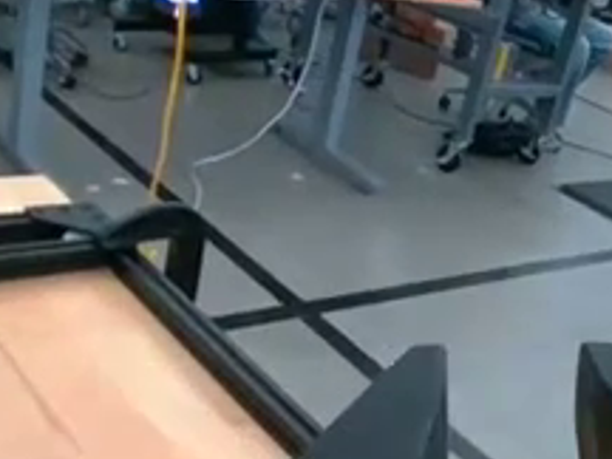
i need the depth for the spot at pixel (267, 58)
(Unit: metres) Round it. Roughly 4.30m
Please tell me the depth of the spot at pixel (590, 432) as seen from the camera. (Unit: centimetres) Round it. Roughly 9cm
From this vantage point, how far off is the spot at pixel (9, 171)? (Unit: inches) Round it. Roughly 111in
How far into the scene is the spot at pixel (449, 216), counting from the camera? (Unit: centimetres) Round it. Roughly 323cm
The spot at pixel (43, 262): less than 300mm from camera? No
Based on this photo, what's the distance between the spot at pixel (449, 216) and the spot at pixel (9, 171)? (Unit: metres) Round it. Roughly 1.44m
